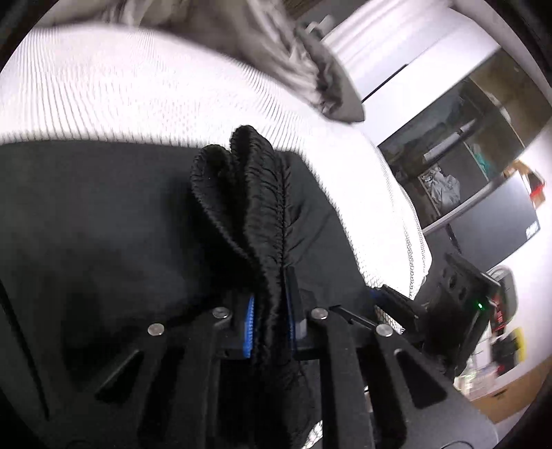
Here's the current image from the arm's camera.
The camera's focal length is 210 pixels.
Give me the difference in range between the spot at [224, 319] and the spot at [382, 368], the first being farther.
0.027 m.
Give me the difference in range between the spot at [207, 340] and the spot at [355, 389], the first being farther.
0.021 m.
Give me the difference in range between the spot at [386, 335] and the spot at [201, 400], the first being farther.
0.029 m.
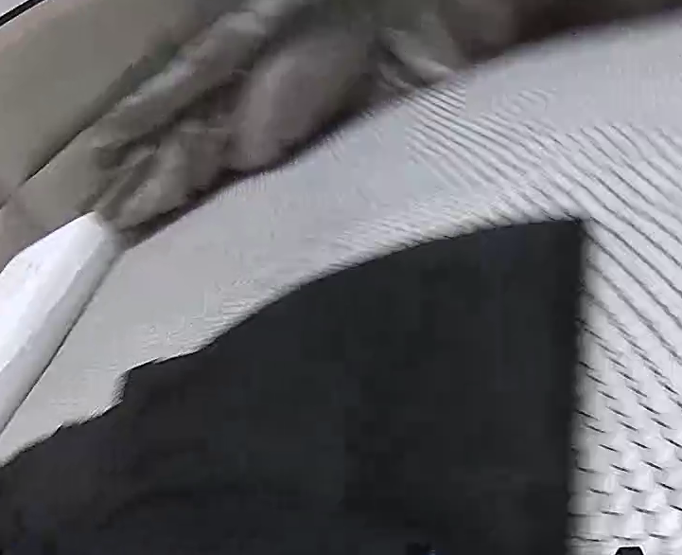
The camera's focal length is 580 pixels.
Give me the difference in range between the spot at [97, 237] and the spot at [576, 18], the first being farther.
0.347 m.
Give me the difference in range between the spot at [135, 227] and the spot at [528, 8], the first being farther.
0.329 m.
